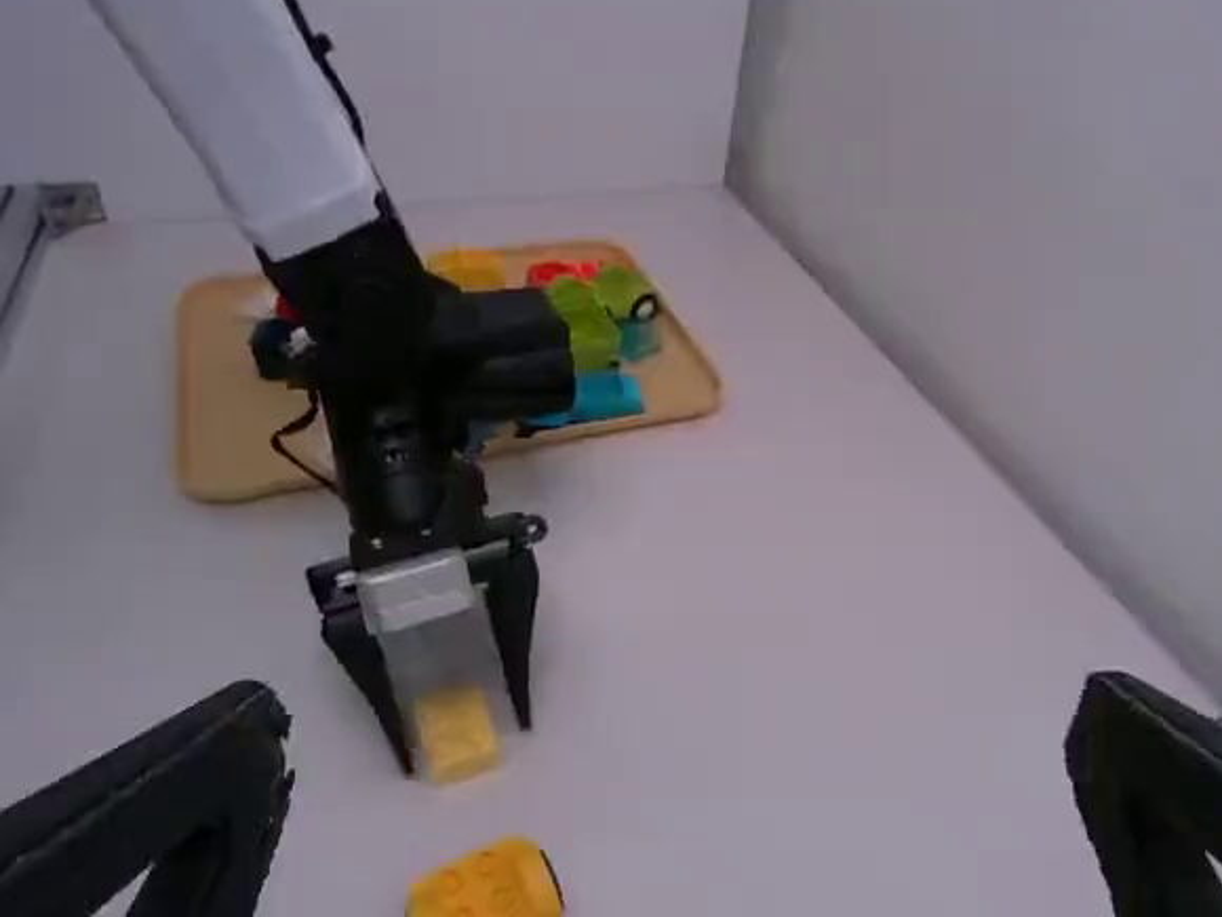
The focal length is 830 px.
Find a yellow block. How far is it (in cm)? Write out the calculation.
Position in the image: (456, 732)
Opposite edges: (447, 690), (466, 777)
Size in pixels = √((466 - 447)² + (777 - 690)²) = 89 px
Actual size ≈ 4.2 cm
Distance = focal length × actual size / size in pixels = 830 × 4.2 / 89 = 39.2 cm
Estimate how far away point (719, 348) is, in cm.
69.9
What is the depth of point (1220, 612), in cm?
48.9
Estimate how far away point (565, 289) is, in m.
0.687
